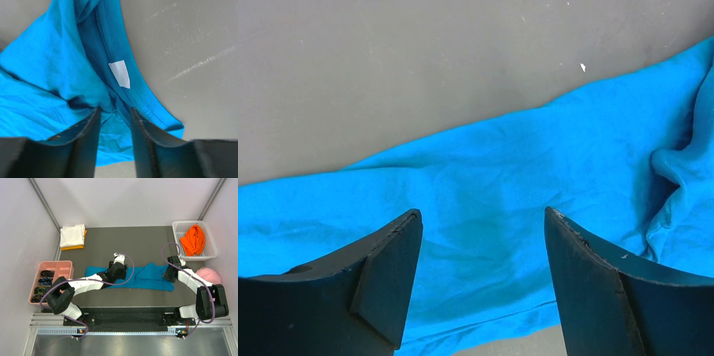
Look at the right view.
- nearer the camera, the point at (689, 176) or the teal-blue t-shirt at (550, 164): The point at (689, 176).
- the point at (369, 16) camera depth: 223 millimetres.
- the teal-blue t-shirt at (550, 164) to the point at (350, 198) dist: 145 millimetres.
- the point at (574, 345) distance from the point at (332, 104): 221 millimetres.
